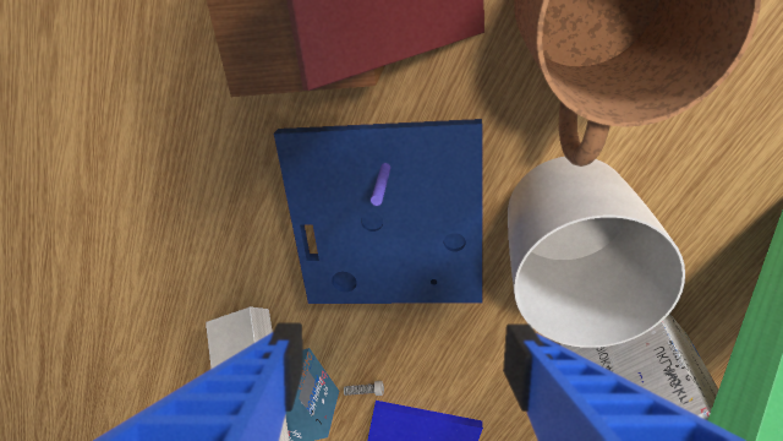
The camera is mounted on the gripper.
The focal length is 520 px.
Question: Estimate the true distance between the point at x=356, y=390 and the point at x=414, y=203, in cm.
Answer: ~18.8 cm

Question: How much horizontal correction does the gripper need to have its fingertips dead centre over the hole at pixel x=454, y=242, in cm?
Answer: ~7.5 cm

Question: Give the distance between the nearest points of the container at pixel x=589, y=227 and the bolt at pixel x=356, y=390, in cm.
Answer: ~17.2 cm

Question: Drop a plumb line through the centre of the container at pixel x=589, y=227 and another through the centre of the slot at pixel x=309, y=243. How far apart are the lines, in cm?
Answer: ~18.0 cm

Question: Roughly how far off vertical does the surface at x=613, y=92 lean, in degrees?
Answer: ~0 degrees

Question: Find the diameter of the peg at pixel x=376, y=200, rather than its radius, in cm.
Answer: ~0.6 cm

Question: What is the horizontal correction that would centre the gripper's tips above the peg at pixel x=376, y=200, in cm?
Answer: ~3.2 cm

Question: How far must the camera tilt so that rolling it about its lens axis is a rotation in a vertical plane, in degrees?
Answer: ~60 degrees

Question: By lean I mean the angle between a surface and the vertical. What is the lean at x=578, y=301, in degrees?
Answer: ~2 degrees

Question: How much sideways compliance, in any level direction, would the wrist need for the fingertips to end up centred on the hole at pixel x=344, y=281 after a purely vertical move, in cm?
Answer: ~12.6 cm

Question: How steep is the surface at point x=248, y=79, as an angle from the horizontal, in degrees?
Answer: ~0 degrees

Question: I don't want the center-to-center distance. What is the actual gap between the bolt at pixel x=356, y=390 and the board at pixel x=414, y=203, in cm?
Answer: ~8.7 cm

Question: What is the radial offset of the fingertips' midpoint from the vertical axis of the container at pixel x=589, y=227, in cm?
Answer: ~10.6 cm

